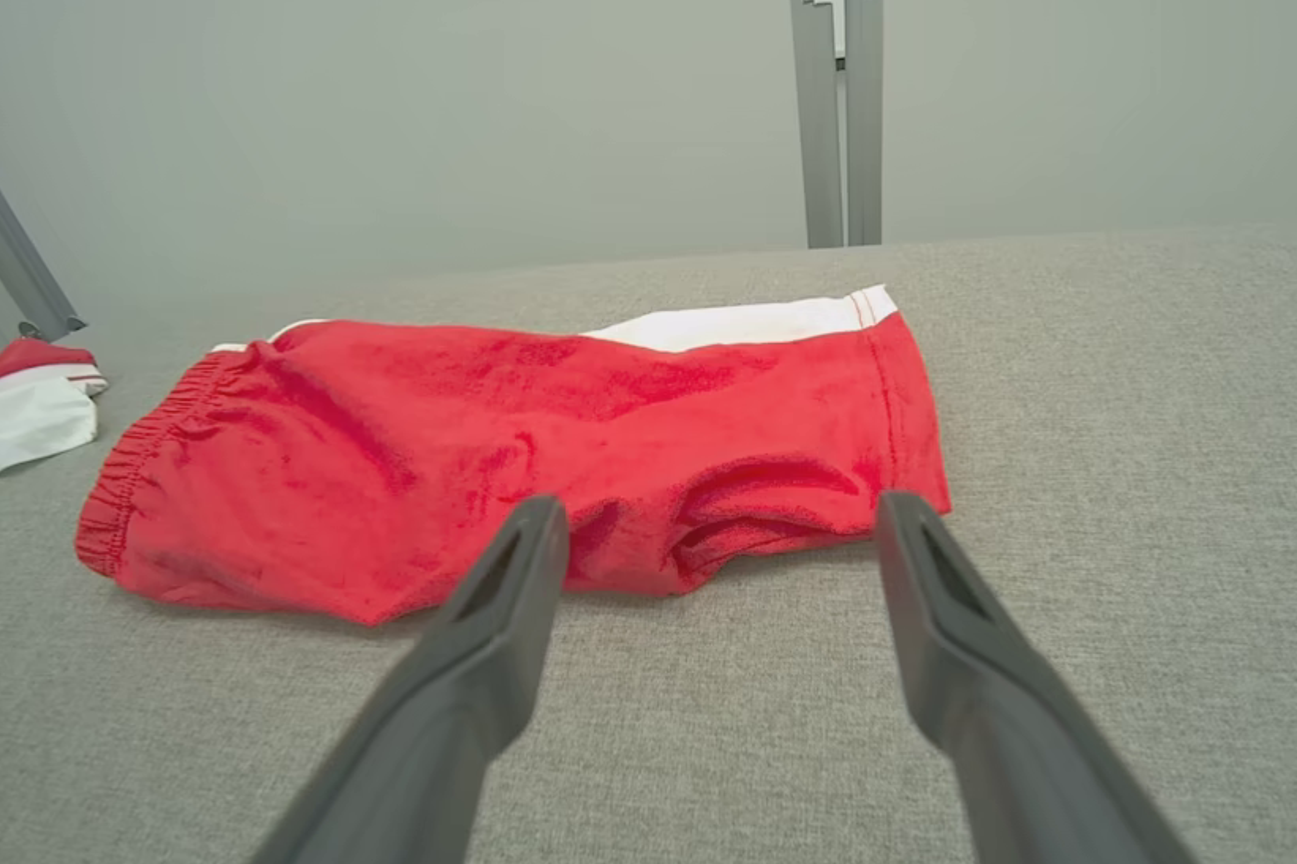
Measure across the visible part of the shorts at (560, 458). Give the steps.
Real size: about 31.1 cm
Endpoints: (93, 487), (939, 435)
Apparent size = sqrt((939 - 93)^2 + (487 - 435)^2) = 848 px
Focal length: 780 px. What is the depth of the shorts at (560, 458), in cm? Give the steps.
Distance = focal length * real size / apparent size = 780 * 31.1 / 848 = 28.6 cm
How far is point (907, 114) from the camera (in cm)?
71.4
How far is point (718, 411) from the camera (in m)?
0.305
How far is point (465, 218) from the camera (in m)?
0.849
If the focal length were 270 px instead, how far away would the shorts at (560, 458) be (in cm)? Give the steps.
Distance = focal length * real size / apparent size = 270 * 31.1 / 848 = 9.9 cm
